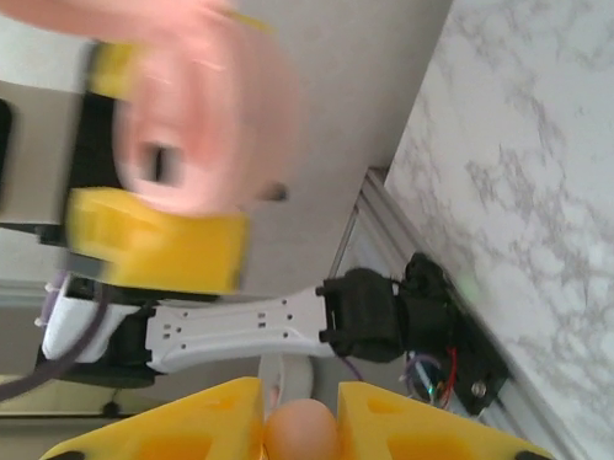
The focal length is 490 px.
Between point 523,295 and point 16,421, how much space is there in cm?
312.0

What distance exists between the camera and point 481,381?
0.475m

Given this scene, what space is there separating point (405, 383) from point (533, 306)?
0.764ft

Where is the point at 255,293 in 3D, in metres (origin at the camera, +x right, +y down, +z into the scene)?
(-0.092, 0.112, 0.867)

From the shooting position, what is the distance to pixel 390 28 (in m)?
0.666

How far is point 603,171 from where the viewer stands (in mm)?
381

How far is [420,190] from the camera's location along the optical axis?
63.2cm

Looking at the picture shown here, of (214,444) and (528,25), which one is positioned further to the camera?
(528,25)

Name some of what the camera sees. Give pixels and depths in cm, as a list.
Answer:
- orange-pink earbud [300, 447]: 8.5 cm

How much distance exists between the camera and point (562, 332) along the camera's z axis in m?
0.403

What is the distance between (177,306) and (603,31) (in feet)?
1.559

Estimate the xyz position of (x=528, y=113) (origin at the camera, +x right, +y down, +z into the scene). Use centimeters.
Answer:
(21.2, -11.2, 46.3)

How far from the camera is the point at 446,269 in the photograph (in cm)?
56.4

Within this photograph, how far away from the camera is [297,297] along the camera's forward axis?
0.497 metres

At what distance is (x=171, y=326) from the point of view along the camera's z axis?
51.4cm

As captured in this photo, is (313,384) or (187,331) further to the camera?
(313,384)

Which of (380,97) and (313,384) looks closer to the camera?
(380,97)

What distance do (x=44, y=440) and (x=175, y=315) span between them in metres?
2.817
